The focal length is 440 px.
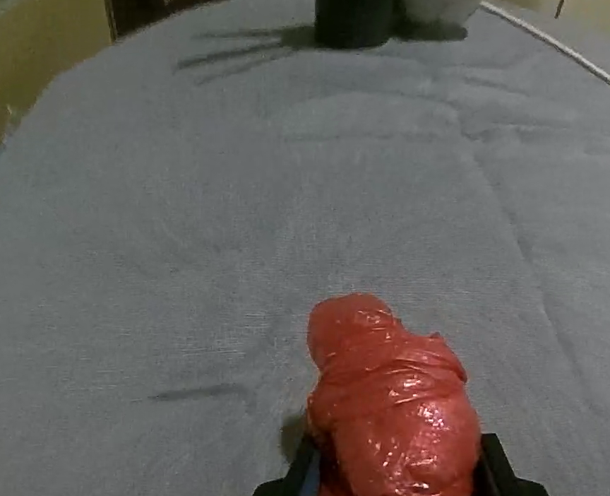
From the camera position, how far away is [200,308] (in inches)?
8.24

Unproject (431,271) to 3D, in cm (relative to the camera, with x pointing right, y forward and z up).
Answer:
(6.4, 21.6, -1.1)

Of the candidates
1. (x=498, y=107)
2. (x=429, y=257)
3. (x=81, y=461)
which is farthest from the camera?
(x=498, y=107)

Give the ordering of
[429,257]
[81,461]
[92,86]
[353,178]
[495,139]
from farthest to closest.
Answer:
[92,86] → [495,139] → [353,178] → [429,257] → [81,461]

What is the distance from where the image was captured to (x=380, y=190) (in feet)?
0.838

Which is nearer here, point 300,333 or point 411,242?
point 300,333

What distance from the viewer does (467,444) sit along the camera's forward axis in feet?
0.282

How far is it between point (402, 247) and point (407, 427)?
15.0cm

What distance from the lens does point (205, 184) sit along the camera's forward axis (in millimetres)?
266

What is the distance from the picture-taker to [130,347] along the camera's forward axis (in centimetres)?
19.8

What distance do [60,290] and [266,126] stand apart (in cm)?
17.4

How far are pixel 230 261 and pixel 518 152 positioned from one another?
0.211 m

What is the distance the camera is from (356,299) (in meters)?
0.120

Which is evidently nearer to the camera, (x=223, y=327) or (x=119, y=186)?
(x=223, y=327)

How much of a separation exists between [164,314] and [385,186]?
0.146m

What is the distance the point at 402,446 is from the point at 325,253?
0.149 m

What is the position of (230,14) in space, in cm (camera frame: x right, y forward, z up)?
(-10.2, 47.0, 28.5)

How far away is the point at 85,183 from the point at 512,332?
28.7cm

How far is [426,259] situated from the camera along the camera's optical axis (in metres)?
0.221

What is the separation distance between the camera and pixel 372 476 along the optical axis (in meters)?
0.081

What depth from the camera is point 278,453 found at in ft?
0.535

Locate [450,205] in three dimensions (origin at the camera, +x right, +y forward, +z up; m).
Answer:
(0.085, 0.247, 0.027)

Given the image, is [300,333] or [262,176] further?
[262,176]
